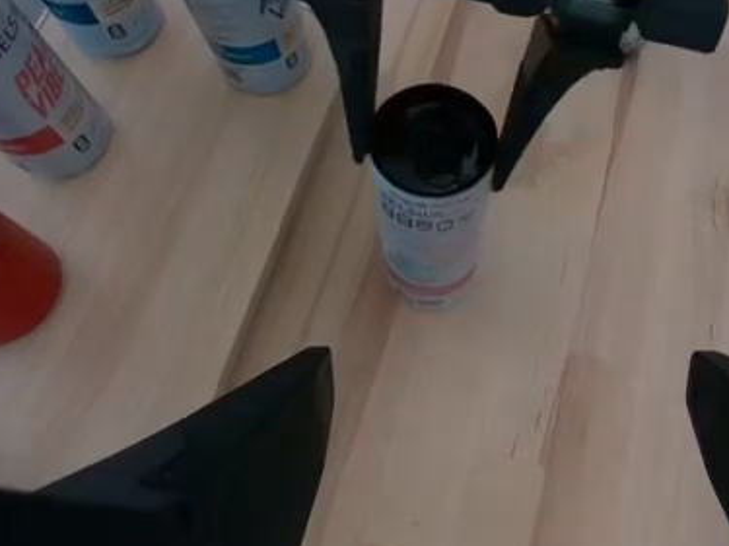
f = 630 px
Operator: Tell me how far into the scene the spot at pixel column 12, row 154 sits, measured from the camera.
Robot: 37.2 cm.
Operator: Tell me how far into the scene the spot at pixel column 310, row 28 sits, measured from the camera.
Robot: 42.2 cm.
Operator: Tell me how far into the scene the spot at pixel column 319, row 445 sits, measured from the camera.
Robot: 9.6 cm.
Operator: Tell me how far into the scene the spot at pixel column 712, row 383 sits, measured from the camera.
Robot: 9.4 cm.
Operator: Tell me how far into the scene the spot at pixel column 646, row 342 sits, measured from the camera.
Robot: 37.5 cm.
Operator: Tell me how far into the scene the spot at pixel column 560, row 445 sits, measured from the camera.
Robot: 36.0 cm.
